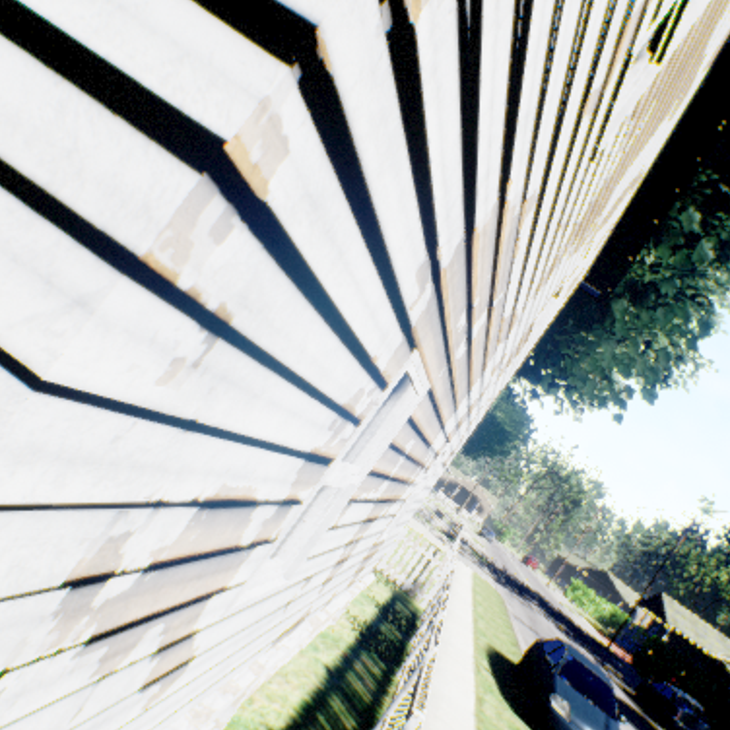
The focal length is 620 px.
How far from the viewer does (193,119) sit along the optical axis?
3.63 feet

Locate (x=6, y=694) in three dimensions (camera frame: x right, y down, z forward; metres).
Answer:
(-0.86, 0.81, 1.58)

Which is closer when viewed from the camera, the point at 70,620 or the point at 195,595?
the point at 70,620

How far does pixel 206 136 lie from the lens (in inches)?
43.1

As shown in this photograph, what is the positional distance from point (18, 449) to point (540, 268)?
4.86 metres

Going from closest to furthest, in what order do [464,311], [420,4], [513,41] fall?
[420,4]
[513,41]
[464,311]

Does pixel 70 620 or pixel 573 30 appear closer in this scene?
pixel 70 620

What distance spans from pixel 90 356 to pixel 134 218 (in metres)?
0.24

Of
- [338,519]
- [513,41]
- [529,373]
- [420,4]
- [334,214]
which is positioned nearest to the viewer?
[420,4]

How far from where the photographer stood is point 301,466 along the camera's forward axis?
262cm

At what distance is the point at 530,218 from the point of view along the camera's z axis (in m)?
3.62

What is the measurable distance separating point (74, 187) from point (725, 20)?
6970 mm

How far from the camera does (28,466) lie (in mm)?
1141

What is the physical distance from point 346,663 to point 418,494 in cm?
292

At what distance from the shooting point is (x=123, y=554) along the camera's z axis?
1666 millimetres

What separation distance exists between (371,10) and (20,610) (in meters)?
1.40

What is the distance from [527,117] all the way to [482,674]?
13.4 m

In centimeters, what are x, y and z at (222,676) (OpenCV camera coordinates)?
(-91, 204, 403)

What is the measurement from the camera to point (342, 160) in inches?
55.9

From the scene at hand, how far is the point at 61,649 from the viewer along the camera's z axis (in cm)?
169

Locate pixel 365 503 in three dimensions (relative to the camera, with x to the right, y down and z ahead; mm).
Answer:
(35, 1117, 4890)

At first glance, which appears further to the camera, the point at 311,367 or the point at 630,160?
the point at 630,160

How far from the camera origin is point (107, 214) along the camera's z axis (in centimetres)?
109
